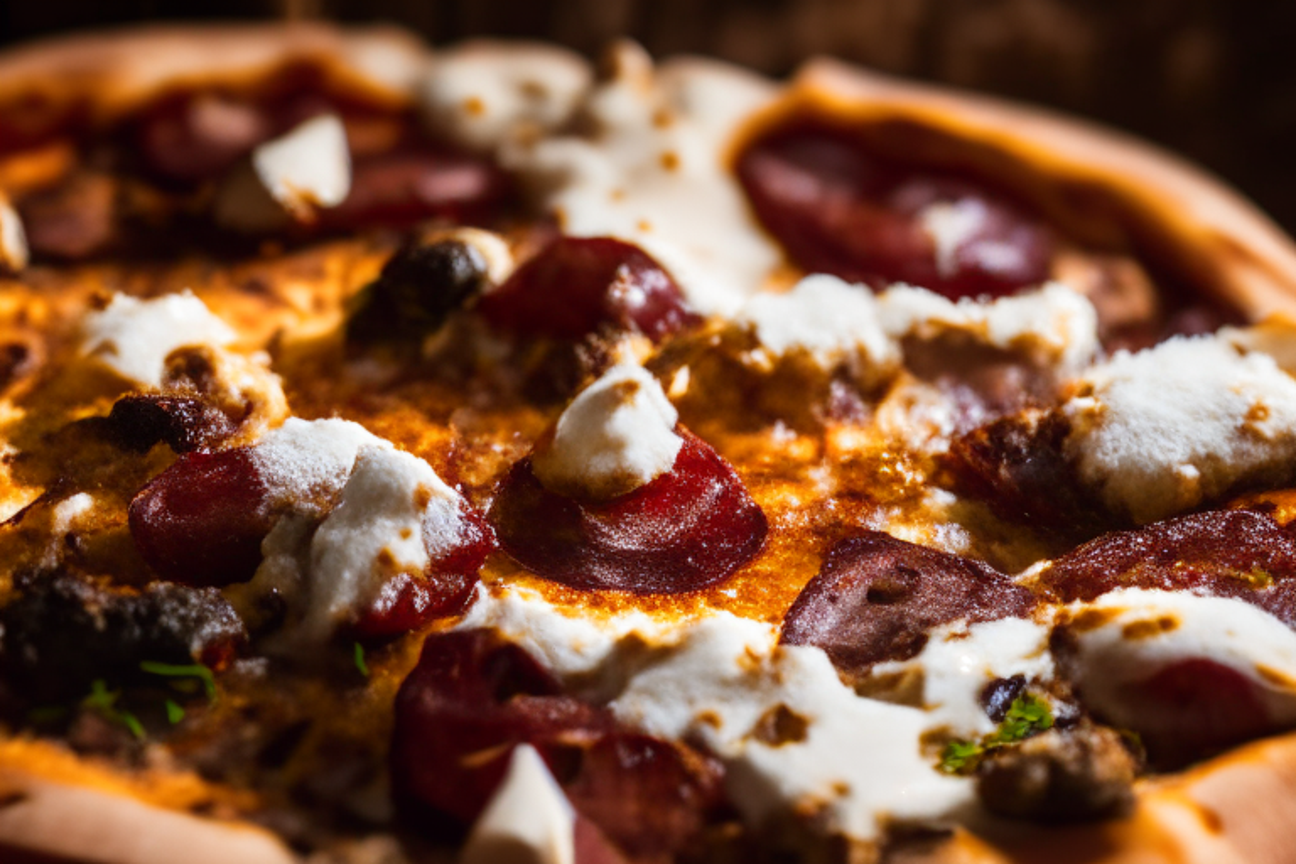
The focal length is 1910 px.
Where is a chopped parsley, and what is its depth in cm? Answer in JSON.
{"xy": [1006, 734], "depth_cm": 24.5}
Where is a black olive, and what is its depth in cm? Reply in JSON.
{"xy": [417, 292], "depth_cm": 30.9}
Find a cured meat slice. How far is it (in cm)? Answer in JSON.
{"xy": [561, 728], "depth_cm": 23.8}
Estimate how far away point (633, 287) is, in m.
0.31
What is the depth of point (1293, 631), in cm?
25.7
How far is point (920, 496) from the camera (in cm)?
29.1
